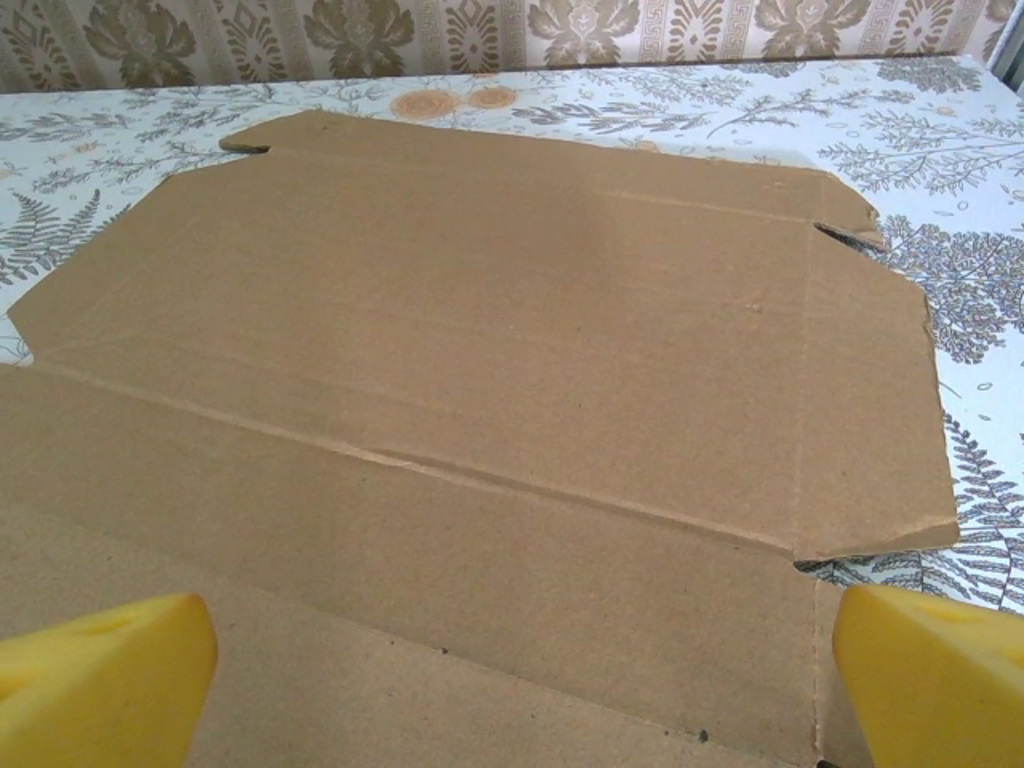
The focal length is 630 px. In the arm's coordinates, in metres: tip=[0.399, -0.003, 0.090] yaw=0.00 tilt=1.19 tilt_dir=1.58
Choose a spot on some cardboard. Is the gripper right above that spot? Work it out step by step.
Cardboard: pixel (492, 423)
Spot straight below the gripper: (536, 747)
Error right in the picture ≈ -0.011 m
Error up in the picture ≈ 0.098 m
Picture right, in the arm's axes = (cos(yaw), sin(yaw)) = (cos(0.00), sin(0.00)) = (1.000, 0.000)
Picture up, in the arm's axes = (-sin(yaw), cos(yaw)) = (0.000, 1.000)
Move = error right × picture right + error up × picture up = -0.011 × (1.000, 0.000) + 0.098 × (0.000, 1.000) = (-0.011, 0.098) m
New position = tip + move = (0.399, -0.003) + (-0.011, 0.098) = (0.388, 0.095) m
Distance to move = √((-0.011)² + 0.098²) = 0.099 m
Lined up (within 0.02 m)? 0.099 ≥ 0.02, so no
